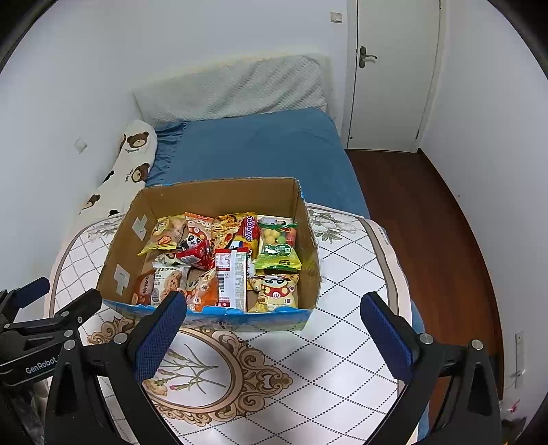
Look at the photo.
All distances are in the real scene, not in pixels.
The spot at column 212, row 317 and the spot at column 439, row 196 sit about 203.6 centimeters from each other.
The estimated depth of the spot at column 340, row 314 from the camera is 32.0 centimeters.
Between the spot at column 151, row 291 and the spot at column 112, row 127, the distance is 145.4 centimeters.
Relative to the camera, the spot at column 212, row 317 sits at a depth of 24.1 centimeters.
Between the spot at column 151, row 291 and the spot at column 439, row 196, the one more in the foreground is the spot at column 151, row 291.
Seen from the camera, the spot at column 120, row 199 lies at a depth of 95.4 centimeters.
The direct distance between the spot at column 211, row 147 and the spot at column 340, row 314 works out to 121.7 centimeters.
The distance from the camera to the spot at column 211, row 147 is 121.0 centimeters.
